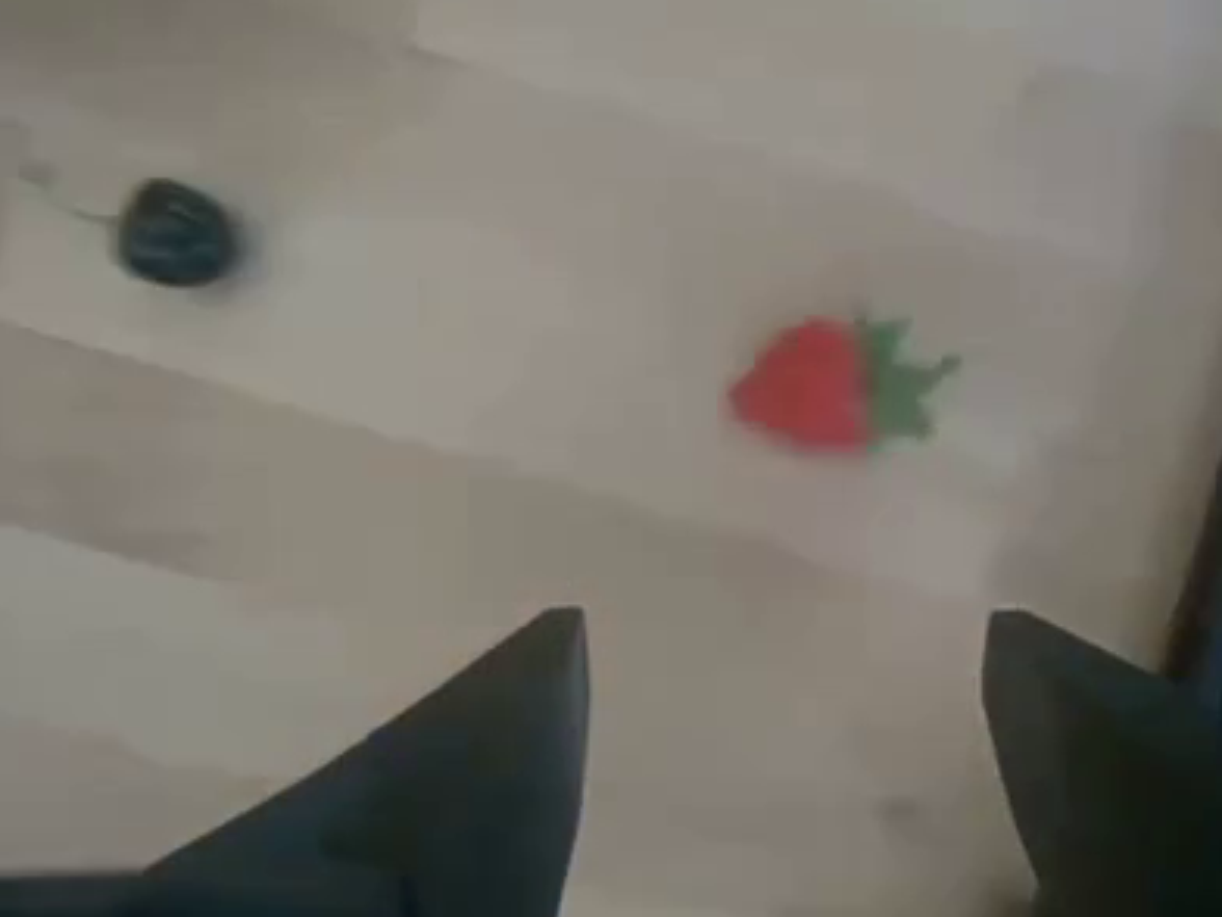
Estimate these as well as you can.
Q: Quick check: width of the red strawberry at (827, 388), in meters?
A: 0.035 meters.
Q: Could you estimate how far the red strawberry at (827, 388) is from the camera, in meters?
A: 0.260 meters.
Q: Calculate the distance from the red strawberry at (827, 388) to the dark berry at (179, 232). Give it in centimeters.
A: 16.1 centimeters.
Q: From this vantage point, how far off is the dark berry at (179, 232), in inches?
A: 9.2 inches.
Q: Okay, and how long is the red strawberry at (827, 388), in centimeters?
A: 5.4 centimeters.
